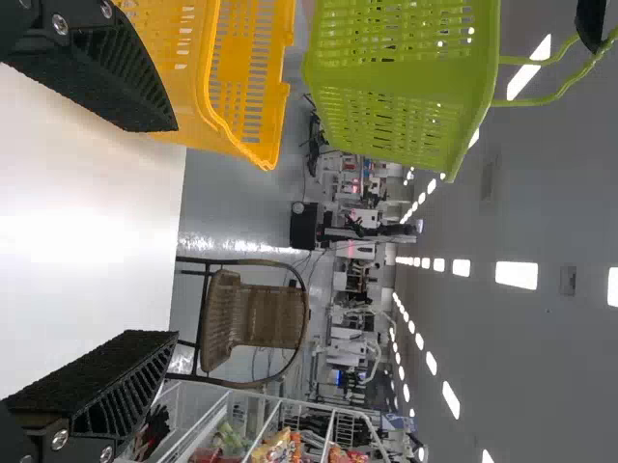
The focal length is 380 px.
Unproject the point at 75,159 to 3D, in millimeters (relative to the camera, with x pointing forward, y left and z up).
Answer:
(462, 291, 86)

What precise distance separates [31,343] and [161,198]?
0.294m

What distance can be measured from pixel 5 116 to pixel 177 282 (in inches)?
72.12

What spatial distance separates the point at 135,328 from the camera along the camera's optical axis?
23.72 inches

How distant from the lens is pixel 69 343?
0.476 metres

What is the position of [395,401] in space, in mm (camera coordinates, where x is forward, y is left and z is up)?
(8154, -1767, -3728)

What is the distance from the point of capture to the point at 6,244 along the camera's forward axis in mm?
386

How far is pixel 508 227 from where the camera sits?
464.7cm

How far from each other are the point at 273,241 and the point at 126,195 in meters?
3.455

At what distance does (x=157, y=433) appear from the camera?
5.594ft

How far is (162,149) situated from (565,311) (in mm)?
3651

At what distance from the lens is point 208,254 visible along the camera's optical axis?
245.5 centimetres

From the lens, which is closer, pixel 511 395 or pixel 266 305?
pixel 266 305

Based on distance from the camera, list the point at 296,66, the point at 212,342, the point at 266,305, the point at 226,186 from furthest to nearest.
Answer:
1. the point at 296,66
2. the point at 226,186
3. the point at 266,305
4. the point at 212,342

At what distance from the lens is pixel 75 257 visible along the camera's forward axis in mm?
475

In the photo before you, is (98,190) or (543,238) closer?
(98,190)

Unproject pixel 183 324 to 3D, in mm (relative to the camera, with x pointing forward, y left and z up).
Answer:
(2209, 752, -557)

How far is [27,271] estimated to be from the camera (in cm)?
41.3

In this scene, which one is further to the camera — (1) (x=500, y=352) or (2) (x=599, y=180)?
(1) (x=500, y=352)

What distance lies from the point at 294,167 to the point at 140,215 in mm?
4114

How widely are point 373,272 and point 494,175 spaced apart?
3237 mm

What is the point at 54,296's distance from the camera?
0.450 m

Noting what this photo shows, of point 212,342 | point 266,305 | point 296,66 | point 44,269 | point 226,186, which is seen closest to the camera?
point 44,269
